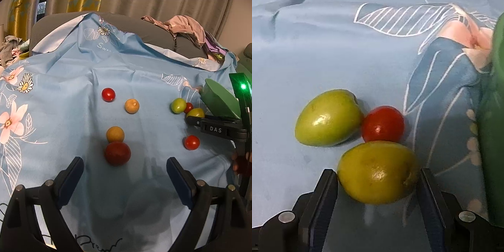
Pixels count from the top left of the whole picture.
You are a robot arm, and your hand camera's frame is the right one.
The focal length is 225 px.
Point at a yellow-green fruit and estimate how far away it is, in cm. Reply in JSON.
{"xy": [379, 171], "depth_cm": 10.0}
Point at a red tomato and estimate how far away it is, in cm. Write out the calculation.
Position in the image: (383, 124)
Opposite edges: (361, 124), (405, 124)
Span in the image = 405 − 361 = 44 px
Real span ≈ 2.6 cm
Distance from the camera = focal length × real span ÷ span in the image = 225 × 2.6 ÷ 44 = 13.3 cm
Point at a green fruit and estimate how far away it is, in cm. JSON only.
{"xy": [328, 118], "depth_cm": 12.8}
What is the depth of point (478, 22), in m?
0.209
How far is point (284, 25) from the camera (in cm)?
19.6
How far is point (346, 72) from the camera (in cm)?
18.5
